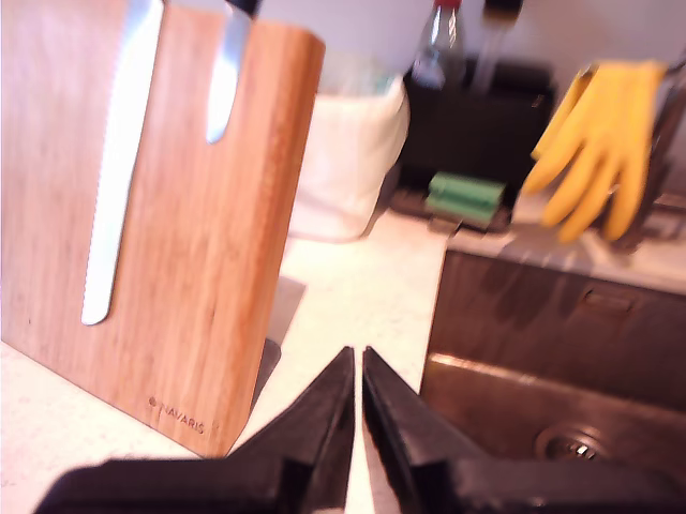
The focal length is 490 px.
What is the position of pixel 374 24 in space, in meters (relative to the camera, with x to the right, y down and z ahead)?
(0.033, -0.310, 0.649)

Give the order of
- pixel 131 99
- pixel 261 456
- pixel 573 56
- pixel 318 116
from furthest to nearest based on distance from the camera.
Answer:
pixel 573 56 > pixel 318 116 > pixel 131 99 > pixel 261 456

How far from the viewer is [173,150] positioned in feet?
1.00

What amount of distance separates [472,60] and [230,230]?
468 mm

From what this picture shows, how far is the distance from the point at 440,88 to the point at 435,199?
14.3 centimetres

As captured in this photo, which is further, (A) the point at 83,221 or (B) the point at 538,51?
(B) the point at 538,51

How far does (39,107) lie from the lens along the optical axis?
34.9 centimetres

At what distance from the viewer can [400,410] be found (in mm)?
95

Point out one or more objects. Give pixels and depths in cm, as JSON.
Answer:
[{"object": "white container", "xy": [343, 161], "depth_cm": 52.2}, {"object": "green sponge", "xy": [463, 198], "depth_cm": 63.9}, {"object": "sink", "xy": [536, 363], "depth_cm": 70.9}]

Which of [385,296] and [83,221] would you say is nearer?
[83,221]

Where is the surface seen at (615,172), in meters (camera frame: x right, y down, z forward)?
(0.262, -0.083, 0.483)

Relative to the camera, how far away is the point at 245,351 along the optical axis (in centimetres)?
31.9

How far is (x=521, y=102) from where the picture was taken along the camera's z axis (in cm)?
56.4

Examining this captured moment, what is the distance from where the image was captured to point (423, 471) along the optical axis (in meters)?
0.07

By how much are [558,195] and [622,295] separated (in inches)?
8.54

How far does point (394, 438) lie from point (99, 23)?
335 mm

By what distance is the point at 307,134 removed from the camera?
300 millimetres

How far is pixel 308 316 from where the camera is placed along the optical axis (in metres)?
0.48
